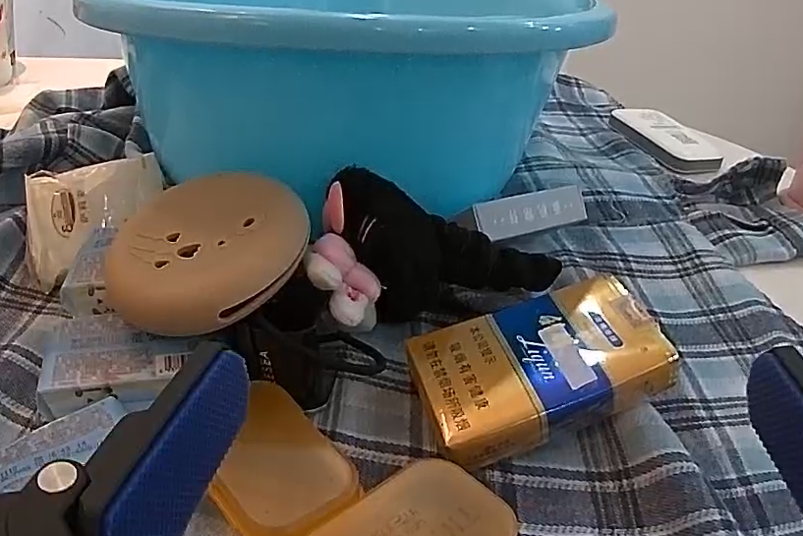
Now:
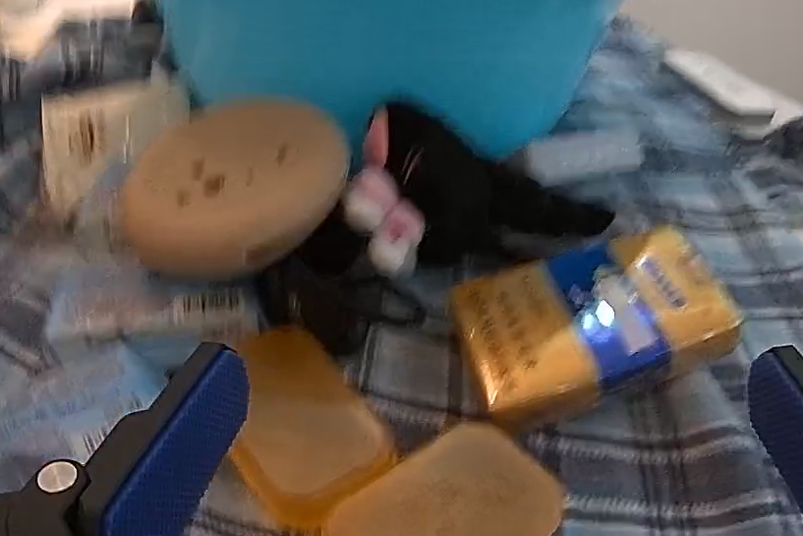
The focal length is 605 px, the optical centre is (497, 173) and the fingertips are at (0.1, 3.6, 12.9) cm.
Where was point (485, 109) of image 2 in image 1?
[435, 175]
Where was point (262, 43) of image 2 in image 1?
[228, 121]
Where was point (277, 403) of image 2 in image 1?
[252, 448]
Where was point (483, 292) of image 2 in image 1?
[436, 344]
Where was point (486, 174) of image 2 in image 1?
[436, 236]
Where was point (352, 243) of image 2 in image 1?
[315, 301]
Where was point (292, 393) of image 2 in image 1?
[265, 439]
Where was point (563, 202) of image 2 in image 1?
[511, 258]
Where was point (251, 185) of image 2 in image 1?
[222, 251]
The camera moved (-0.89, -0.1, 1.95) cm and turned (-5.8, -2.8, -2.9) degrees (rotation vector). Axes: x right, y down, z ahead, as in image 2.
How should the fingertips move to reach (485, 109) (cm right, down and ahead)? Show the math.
In image 1: (435, 175)
Lens distortion: small
Without the rotation = (435, 175) rotated by (5.8, 2.8, 2.9) degrees = (466, 111)
Disparity in x = 466 − 485 = -19 px
Pixels from centre = 466 − 497 = -31 px
Depth = (focal length × move right − pixels from centre × move ahead) / disparity = (605 × (-0.89) − (-31) × 1.95) / (-19) = (-538.45 − (-60.45)) / (-19) = -478 / (-19) = 25.2 cm
Right of the camera = (x − centre x) × depth / focal length = (485 − 497) × 25.2 / 605 = -0.5 cm
Down from the camera = (y − centre y) × depth / focal length = (109 − 173) × 25.2 / 605 = -2.7 cm
Offset = (right, down, depth) − fingertips = (-0.5, -2.7, 25.2) − (0.1, 3.6, 12.9) = (-0.6, -6.3, 12.3) cm
Between the fingers? no
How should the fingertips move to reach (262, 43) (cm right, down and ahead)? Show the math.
In image 1: (228, 121)
Lens distortion: too large to triangulate
Depth by eye ≈ 21.4 cm
Right of the camera ≈ -8.9 cm
Down from the camera ≈ -4.9 cm
Offset = (right, down, depth) − fingertips = (-8.9, -4.9, 21.4) − (0.1, 3.6, 12.9) = (-9.0, -8.5, 8.5) cm
Between the fingers? no
